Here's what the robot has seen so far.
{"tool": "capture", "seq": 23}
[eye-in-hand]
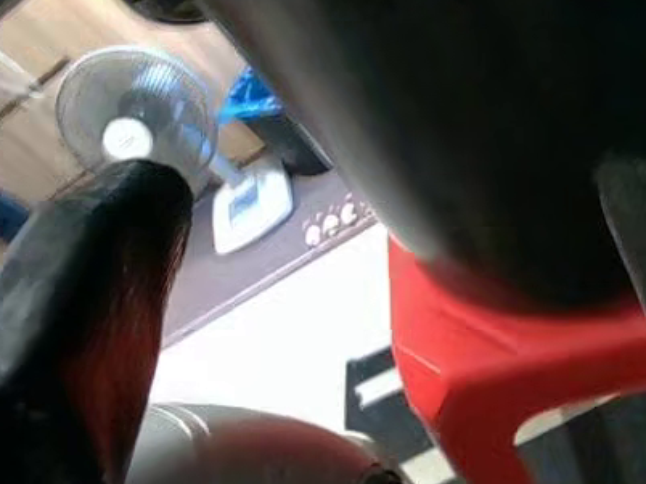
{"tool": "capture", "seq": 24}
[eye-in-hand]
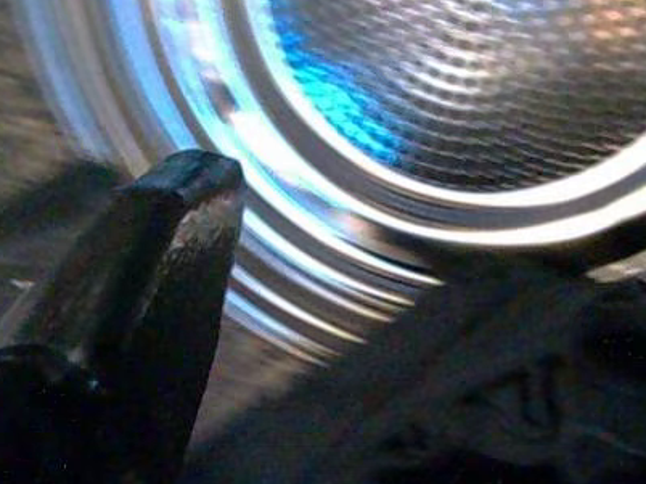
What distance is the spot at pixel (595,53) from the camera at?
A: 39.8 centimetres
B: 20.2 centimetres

A

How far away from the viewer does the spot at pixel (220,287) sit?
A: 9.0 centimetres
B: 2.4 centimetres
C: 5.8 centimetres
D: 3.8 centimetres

A

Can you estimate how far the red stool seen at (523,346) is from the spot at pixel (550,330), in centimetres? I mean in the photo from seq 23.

2.0 centimetres

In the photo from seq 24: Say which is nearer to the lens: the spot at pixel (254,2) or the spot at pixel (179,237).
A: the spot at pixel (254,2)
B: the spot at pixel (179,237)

B

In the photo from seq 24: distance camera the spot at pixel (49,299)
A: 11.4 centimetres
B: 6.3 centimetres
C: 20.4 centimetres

B

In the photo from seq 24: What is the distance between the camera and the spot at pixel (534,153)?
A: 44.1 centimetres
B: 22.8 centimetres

A

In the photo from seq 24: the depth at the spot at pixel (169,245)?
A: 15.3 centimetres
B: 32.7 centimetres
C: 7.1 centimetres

C

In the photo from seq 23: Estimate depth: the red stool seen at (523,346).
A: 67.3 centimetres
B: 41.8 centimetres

B

